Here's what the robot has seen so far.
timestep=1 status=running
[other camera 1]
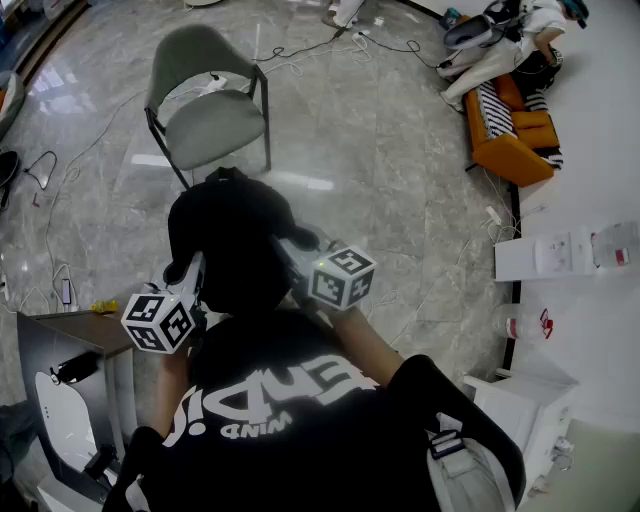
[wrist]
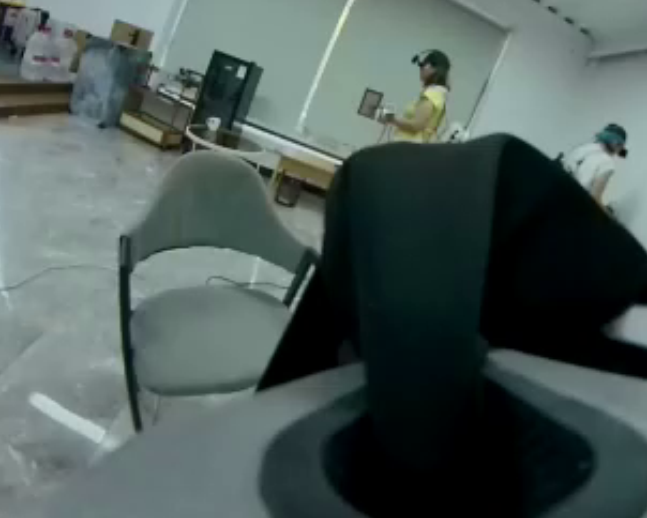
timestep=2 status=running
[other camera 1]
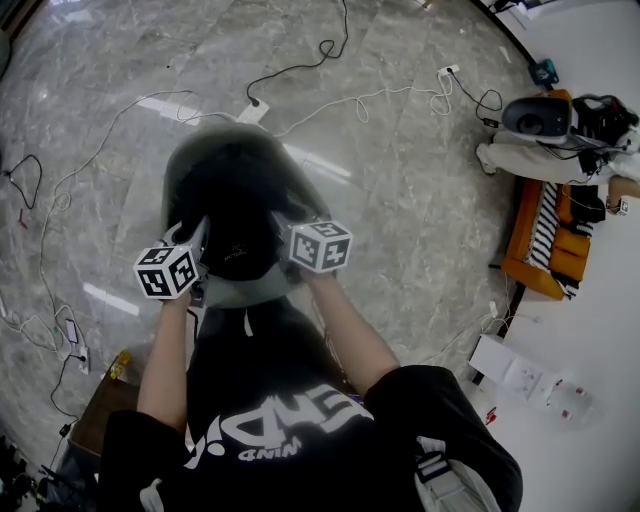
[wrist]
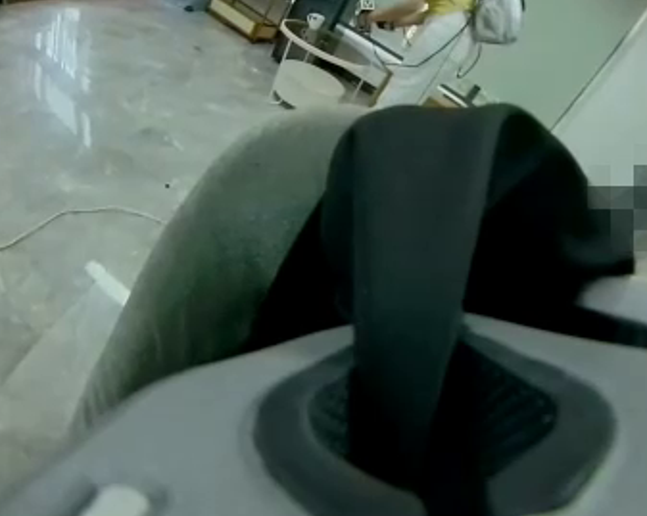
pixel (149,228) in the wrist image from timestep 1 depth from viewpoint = 0.8m.
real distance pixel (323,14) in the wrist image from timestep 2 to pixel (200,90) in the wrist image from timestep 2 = 1.1m.
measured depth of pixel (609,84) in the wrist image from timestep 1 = 2.2m.
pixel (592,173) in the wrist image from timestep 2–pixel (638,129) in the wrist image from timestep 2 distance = 0.7m.
